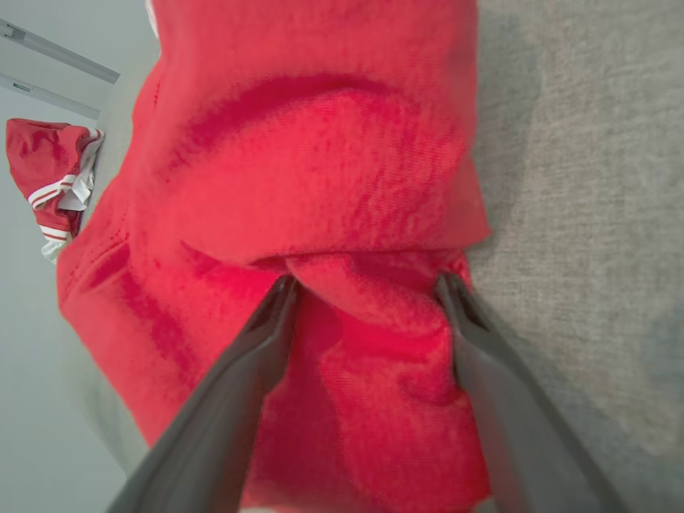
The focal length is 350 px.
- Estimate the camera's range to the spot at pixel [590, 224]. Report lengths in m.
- 0.069 m.
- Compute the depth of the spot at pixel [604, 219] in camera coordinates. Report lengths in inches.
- 2.6 in.
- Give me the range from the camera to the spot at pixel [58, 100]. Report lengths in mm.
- 750 mm.
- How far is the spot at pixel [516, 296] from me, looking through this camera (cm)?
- 8.0 cm.
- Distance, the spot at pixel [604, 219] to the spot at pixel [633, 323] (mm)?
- 21 mm.
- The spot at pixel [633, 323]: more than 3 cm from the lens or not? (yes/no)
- Yes.
